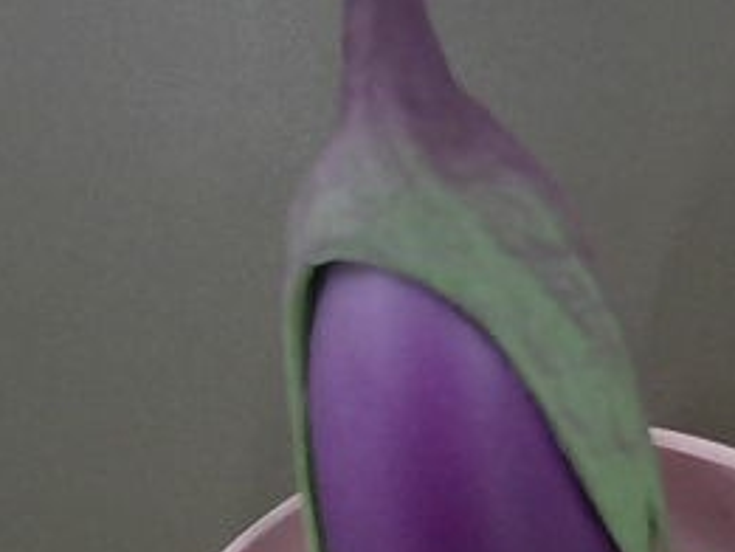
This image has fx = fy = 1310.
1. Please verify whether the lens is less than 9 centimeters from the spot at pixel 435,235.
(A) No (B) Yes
A
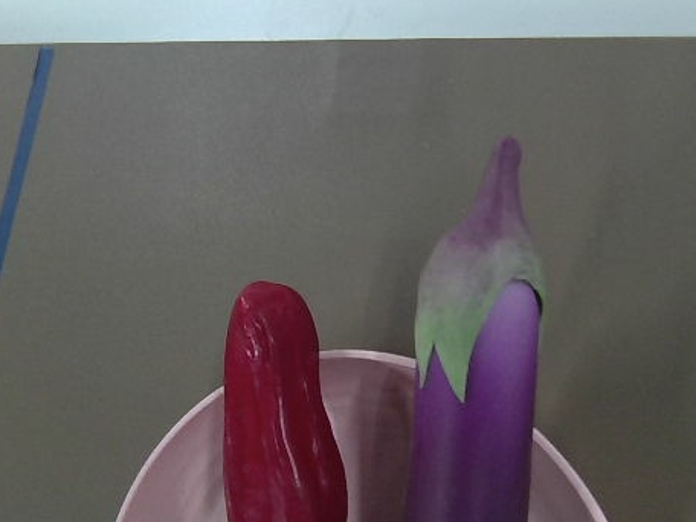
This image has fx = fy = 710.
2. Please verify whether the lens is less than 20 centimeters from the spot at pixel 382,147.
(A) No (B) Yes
A
